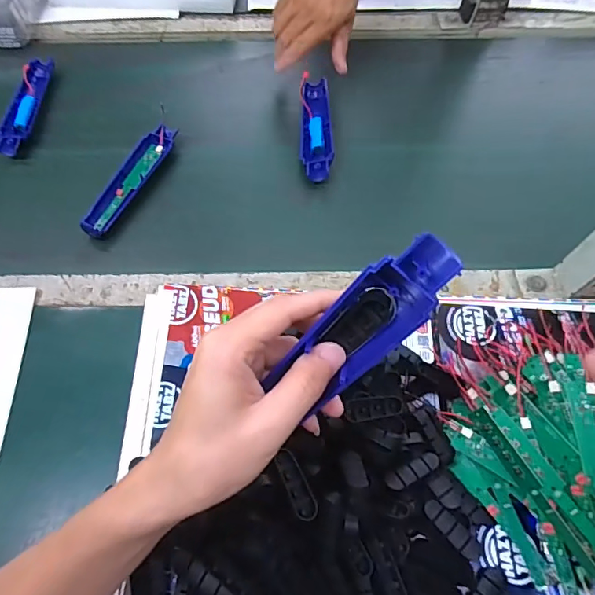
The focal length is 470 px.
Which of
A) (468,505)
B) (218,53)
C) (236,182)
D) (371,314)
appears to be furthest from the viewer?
(218,53)

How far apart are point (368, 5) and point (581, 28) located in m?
0.320

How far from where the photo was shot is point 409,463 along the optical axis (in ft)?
1.276

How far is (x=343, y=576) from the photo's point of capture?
34.2 centimetres

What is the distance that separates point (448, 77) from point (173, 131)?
1.342 feet

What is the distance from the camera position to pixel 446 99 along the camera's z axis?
2.251 feet

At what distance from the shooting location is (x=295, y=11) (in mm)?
565

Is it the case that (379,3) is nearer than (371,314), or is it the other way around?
(371,314)

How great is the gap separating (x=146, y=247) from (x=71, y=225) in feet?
0.347

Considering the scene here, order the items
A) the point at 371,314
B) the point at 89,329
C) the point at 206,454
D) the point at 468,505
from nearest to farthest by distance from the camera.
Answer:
the point at 206,454 < the point at 371,314 < the point at 468,505 < the point at 89,329

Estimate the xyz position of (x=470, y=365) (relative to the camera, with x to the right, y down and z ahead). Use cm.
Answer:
(15.6, 6.2, 44.9)

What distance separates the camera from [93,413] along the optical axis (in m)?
0.423

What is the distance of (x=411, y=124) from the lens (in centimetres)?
67.3

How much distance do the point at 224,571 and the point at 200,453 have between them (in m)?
0.154

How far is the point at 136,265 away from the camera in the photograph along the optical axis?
0.538 meters

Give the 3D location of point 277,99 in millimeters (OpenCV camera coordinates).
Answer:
(-29, -280, 656)

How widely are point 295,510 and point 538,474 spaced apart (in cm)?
19.9

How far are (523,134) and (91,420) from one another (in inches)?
25.16

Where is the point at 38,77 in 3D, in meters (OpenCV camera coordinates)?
(-0.356, -0.302, 0.609)

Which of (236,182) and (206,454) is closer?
(206,454)

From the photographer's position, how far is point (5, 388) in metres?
0.459

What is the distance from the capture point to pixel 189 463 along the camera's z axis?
9.20 inches

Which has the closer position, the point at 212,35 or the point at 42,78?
the point at 42,78
